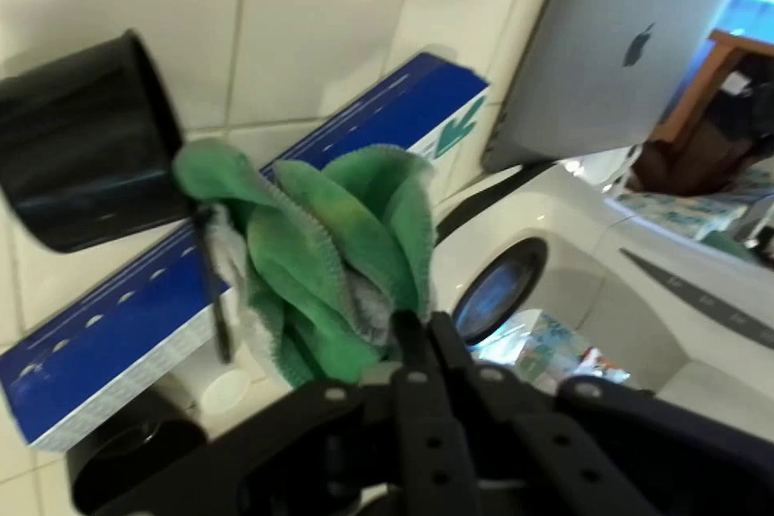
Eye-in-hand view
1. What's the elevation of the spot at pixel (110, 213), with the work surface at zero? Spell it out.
seventy-one millimetres
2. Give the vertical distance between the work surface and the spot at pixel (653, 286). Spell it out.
one hundred fifty-eight millimetres
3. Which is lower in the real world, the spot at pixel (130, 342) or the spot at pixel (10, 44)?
the spot at pixel (10, 44)
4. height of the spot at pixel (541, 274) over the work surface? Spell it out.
forty-seven millimetres
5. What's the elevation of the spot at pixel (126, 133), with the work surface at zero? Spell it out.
seventy-two millimetres
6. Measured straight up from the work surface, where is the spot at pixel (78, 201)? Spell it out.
sixty-eight millimetres
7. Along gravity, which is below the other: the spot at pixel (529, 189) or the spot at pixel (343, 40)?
the spot at pixel (343, 40)
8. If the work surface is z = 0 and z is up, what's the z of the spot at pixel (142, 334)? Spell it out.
fifty-one millimetres
